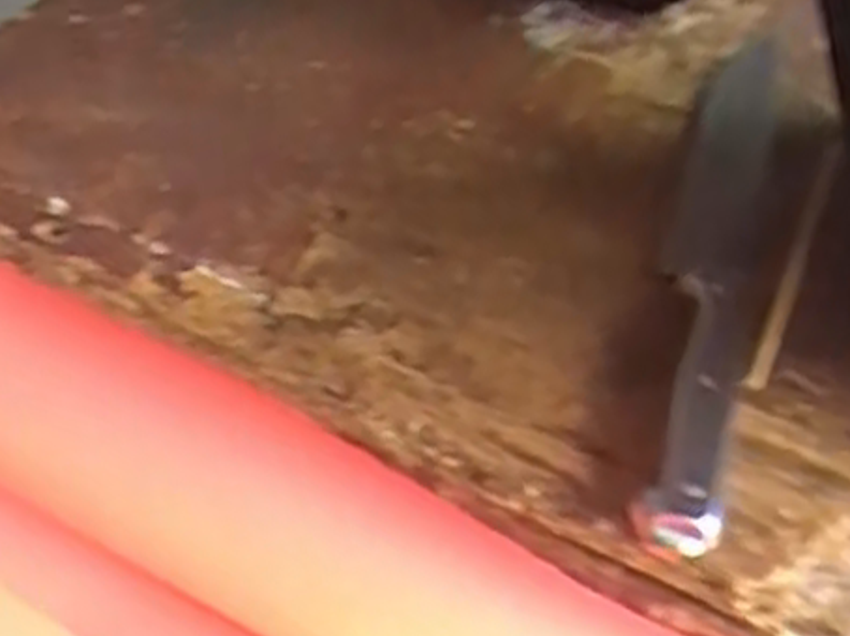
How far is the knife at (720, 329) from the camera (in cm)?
44.6
